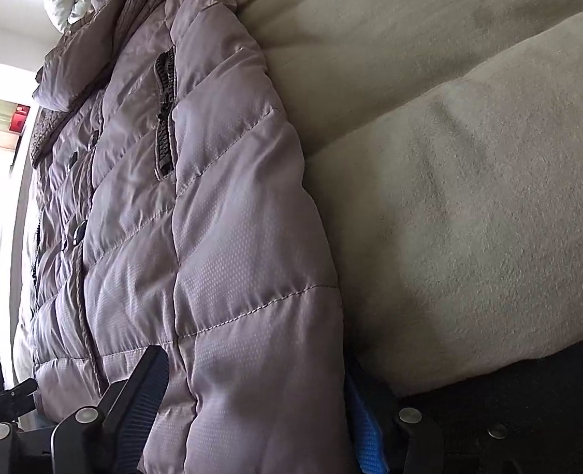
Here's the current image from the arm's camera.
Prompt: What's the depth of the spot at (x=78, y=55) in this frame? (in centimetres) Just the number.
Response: 29.3

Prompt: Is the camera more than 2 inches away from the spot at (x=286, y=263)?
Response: Yes

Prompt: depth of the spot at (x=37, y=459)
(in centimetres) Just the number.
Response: 4.9

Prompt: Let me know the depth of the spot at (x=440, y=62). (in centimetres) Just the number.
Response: 10.5

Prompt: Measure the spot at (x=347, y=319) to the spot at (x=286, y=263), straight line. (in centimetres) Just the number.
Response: 3.1

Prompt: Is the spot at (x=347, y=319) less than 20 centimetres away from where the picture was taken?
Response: Yes

